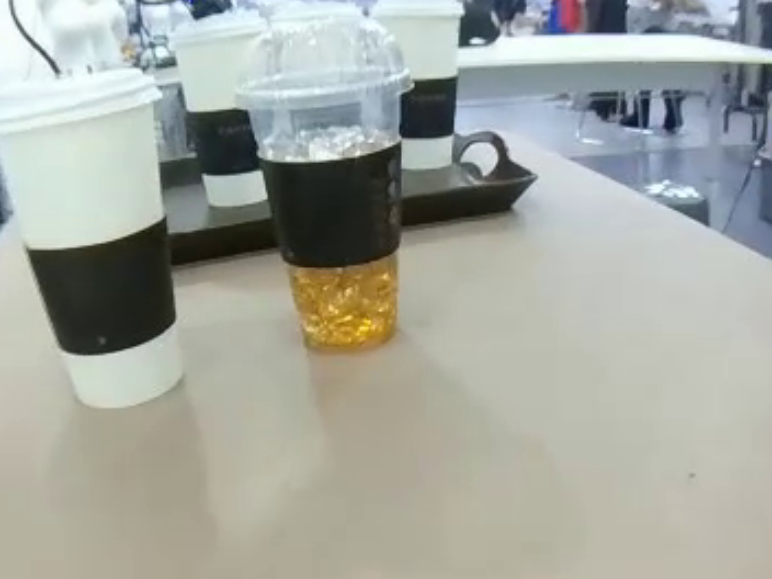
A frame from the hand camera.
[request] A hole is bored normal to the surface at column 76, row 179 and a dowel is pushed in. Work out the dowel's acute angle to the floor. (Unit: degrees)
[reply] about 6°
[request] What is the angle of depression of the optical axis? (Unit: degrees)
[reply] about 22°
